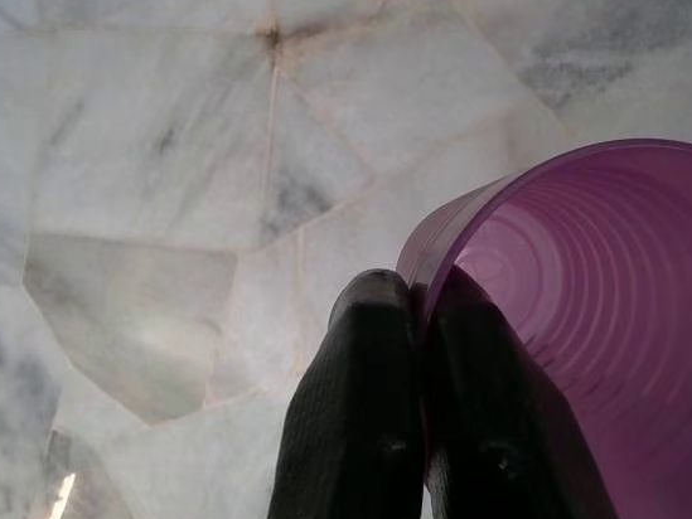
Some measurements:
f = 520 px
Q: Can you tell me whether the surface at (372,76) or the surface at (13,255) is closer to the camera? Answer in JSON.
A: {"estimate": "surface at (372,76)"}
Q: Is the surface at (260,445) less than 40 cm from the camera? Answer in JSON.
A: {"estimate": false}
Q: depth from camera for the surface at (9,362)
In centimeters, please. Answer in JSON.
A: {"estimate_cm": 85.2}
Q: From this vantage point, how far off is the surface at (206,449) (centimeters)? Answer in JSON.
A: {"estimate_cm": 76.7}
Q: Depth to the surface at (344,195), please. In centimeters, please. Answer in JSON.
A: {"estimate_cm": 72.8}
Q: the depth at the surface at (130,129) (centimeters)? Answer in JSON.
A: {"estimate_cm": 81.8}
Q: Between the surface at (372,76) and the surface at (344,195), how far is it (centimeters)? Answer in JSON.
A: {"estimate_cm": 17.6}
Q: What is the true 3D distance from the surface at (9,362) to the surface at (13,255) (centimeters)? Answer in JSON.
A: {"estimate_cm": 17.3}
